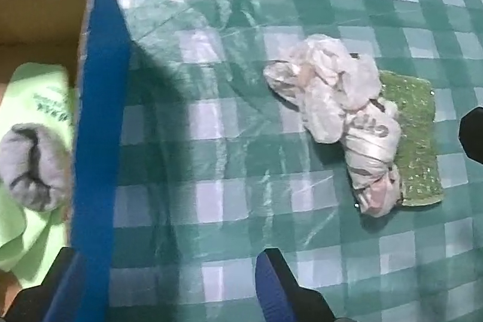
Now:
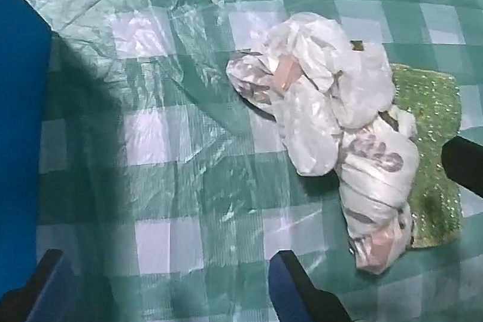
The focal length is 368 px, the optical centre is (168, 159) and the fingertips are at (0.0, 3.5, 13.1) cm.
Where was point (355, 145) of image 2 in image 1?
[354, 122]
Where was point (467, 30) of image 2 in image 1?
[441, 47]
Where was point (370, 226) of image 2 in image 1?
[369, 178]
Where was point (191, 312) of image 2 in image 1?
[237, 255]
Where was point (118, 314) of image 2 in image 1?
[179, 258]
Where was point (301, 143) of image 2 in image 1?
[317, 121]
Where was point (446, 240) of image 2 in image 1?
[430, 203]
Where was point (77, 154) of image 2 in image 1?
[151, 131]
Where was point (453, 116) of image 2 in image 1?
[429, 109]
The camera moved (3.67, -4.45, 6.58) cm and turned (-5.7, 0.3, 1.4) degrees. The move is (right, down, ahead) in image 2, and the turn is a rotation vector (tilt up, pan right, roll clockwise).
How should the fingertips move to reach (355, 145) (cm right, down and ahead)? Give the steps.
Match in image 1: (354, 122)
Lens distortion: too large to triangulate
Estimated depth ≈ 15.7 cm
Right of the camera ≈ 8.8 cm
Down from the camera ≈ -0.7 cm
From the fingertips = (right, down, depth) − fingertips = (8.8, -0.7, 15.7) − (0.0, 3.5, 13.1) = (8.8, -4.2, 2.6) cm
If I closed now, would that point be between the fingertips? no
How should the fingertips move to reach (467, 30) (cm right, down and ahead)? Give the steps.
Match in image 1: (441, 47)
Lens distortion: noticeable, but triangulation still works here
With the camera's turn undone = (441, 47) rotated by (5.7, -0.3, -1.4) degrees = (445, -1)
Disparity in y = -1 − 30 = -31 px
Pixels from centre = -1 − 159 = -160 px
Depth = (focal length × move down − pixels from centre × move ahead) / disparity = (368 × (-4.45) − (-160) × 6.58) / (-31) = (-1637.6 − (-1052.8)) / (-31) = -584.8 / (-31) = 18.9 cm
Right of the camera ≈ 21.8 cm
Down from the camera ≈ -9.4 cm
From the fingertips = (right, down, depth) − fingertips = (21.8, -9.4, 18.9) − (0.0, 3.5, 13.1) = (21.8, -12.9, 5.8) cm
If I closed now, would that point be between the fingertips? no
